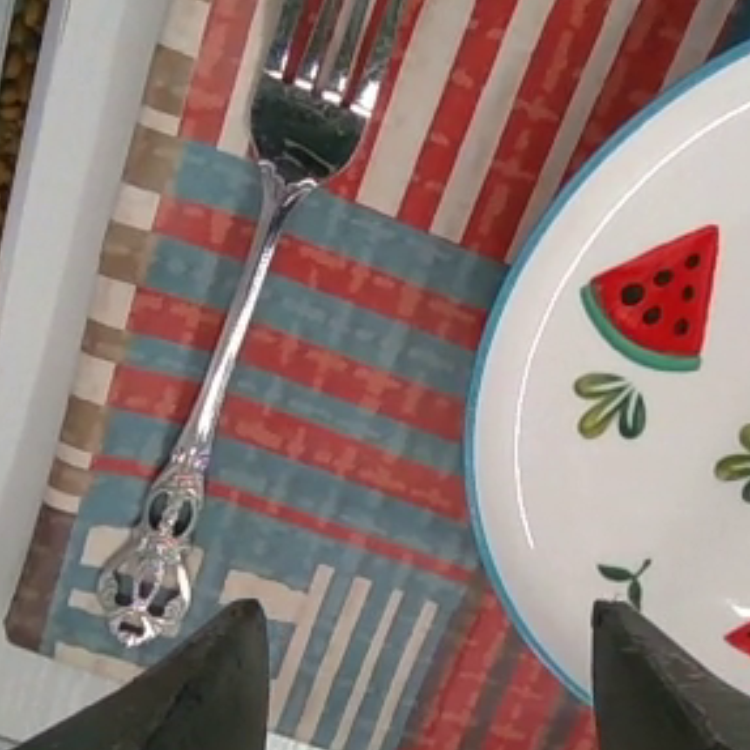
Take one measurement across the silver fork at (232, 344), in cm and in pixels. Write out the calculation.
True span ~ 17.7 cm
Endpoints: (132, 647), (339, 25)
Span in the image = sqrt((339 - 132)**2 + (647 - 25)**2) = 656 px
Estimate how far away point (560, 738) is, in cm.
31.3
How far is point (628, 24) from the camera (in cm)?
22.7
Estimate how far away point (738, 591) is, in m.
0.283
